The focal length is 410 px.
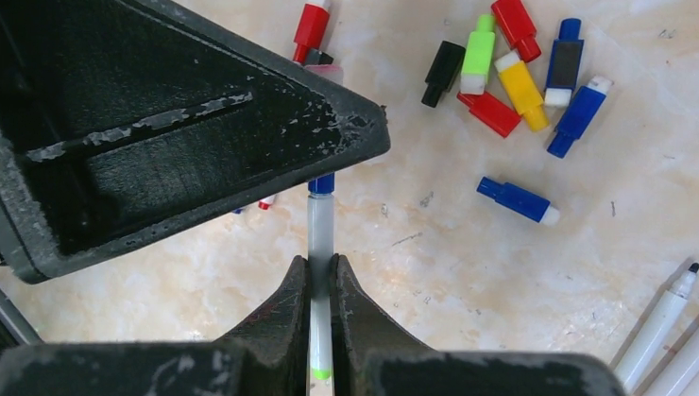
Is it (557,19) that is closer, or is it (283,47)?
(557,19)

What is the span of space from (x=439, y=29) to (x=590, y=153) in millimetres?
102

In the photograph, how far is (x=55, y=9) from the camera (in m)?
0.086

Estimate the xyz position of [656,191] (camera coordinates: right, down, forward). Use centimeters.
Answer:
(14.5, -0.3, 19.7)

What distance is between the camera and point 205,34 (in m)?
0.093

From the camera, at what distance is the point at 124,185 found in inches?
3.65

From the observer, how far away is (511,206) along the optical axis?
20.8 centimetres

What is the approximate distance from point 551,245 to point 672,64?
0.099 m

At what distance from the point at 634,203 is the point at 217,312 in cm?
26.2

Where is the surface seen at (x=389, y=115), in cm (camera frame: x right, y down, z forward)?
(2.3, -4.8, 24.0)

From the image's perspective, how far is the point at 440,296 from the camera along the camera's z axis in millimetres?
234

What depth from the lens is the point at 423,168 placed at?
0.235m

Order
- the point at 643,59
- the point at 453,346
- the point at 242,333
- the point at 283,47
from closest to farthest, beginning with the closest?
the point at 242,333
the point at 643,59
the point at 453,346
the point at 283,47

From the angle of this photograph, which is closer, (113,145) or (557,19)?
(113,145)

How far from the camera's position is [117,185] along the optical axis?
3.64 inches

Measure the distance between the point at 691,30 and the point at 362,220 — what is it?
0.182m

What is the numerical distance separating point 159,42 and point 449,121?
0.169m

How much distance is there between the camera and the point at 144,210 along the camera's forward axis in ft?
0.308

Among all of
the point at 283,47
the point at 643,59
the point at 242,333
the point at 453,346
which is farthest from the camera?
the point at 283,47

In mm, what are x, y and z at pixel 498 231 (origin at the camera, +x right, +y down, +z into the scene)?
(80, 18, 222)

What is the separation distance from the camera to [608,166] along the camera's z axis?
0.203 m

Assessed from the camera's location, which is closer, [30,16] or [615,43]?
[30,16]
